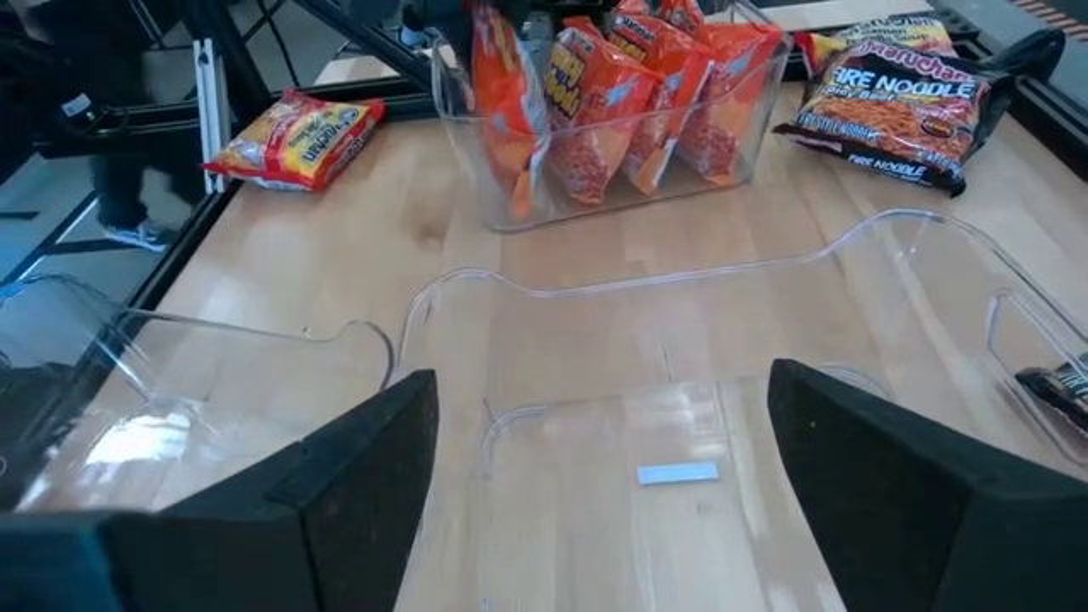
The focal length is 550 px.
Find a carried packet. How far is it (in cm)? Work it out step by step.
Pixel: (507, 92)
Opposite edges: (481, 116), (544, 103)
Size in pixels = √((544 - 481)² + (116 - 103)²) = 64 px
Actual size ≈ 4.6 cm
Distance = focal length · actual size / size in pixels = 550 · 4.6 / 64 = 39.5 cm
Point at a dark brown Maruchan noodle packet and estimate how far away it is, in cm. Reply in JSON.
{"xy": [905, 104], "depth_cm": 41.4}
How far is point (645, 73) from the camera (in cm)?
39.8
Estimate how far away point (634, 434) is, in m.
0.308
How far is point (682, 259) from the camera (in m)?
0.400
